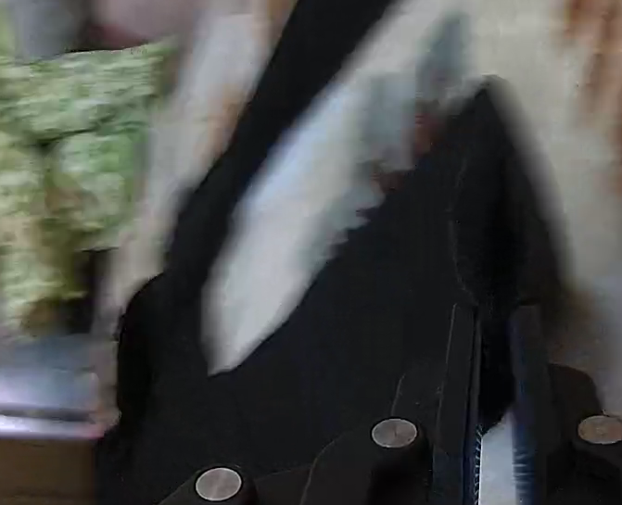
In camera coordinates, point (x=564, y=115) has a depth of 134 millimetres.
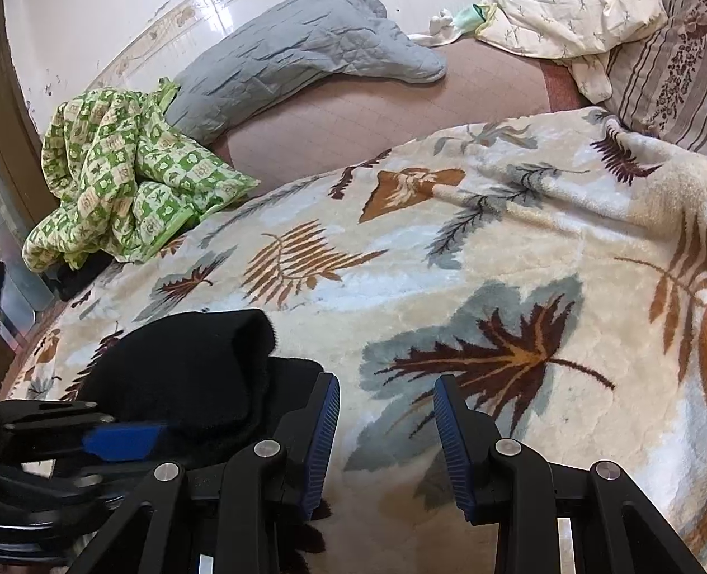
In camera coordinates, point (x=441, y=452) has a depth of 146 millimetres.
